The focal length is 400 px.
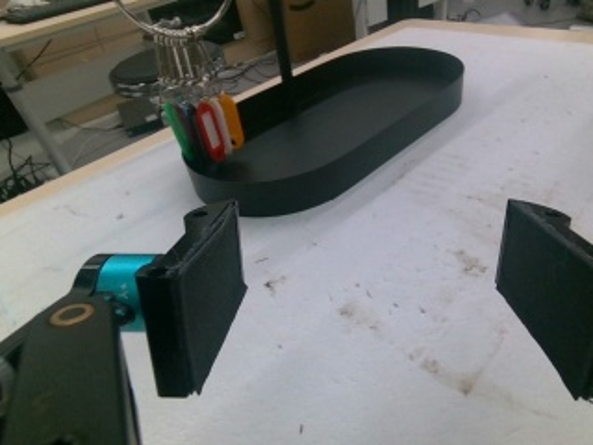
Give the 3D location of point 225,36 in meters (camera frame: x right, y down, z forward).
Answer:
(-0.449, -1.191, 2.618)

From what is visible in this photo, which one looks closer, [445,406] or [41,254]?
[445,406]

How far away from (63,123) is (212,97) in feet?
7.50

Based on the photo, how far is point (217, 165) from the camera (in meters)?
0.36

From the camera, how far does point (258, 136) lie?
39.4 cm

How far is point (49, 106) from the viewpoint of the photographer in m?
1.60

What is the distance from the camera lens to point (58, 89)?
160.3 cm

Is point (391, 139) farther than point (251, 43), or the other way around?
point (251, 43)

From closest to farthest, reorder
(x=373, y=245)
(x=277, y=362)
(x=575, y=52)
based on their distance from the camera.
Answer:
(x=277, y=362) < (x=373, y=245) < (x=575, y=52)

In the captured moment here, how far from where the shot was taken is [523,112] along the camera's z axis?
1.132ft

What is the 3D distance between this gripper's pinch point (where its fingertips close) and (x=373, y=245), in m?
0.14

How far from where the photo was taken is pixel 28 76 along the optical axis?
152.6cm

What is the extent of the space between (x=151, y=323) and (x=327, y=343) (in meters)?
0.14

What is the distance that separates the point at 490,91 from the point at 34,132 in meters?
1.66

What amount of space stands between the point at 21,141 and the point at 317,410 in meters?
2.56

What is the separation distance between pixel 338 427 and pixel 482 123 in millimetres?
287

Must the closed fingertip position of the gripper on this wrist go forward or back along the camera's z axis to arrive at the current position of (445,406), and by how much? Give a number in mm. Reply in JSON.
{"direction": "forward", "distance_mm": 52}

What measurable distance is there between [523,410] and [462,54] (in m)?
0.45

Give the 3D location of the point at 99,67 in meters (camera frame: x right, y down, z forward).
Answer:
(-0.774, -0.612, 1.663)

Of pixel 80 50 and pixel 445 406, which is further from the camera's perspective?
pixel 80 50

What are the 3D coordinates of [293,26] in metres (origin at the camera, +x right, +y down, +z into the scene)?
(-0.012, -1.155, 2.380)

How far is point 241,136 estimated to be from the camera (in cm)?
36.1

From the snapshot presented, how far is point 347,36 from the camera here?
2.53 meters

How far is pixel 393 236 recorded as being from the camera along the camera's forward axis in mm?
251

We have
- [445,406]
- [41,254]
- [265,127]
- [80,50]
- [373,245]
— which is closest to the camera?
[445,406]

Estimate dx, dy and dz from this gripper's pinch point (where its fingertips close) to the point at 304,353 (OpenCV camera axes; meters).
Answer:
(-0.016, 0.057, 0.087)

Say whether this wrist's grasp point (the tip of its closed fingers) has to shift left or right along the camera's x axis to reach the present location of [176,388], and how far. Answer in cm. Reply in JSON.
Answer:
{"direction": "left", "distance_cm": 4.3}
